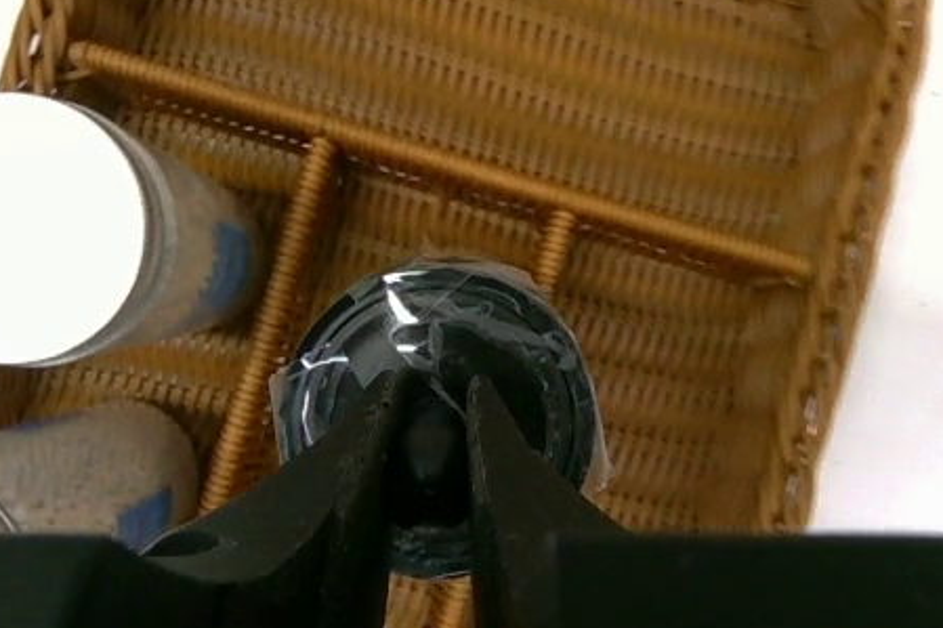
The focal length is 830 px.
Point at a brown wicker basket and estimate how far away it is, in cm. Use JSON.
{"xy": [534, 28], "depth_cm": 32.7}
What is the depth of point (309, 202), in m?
0.268
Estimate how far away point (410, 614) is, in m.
0.319
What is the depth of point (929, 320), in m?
0.339
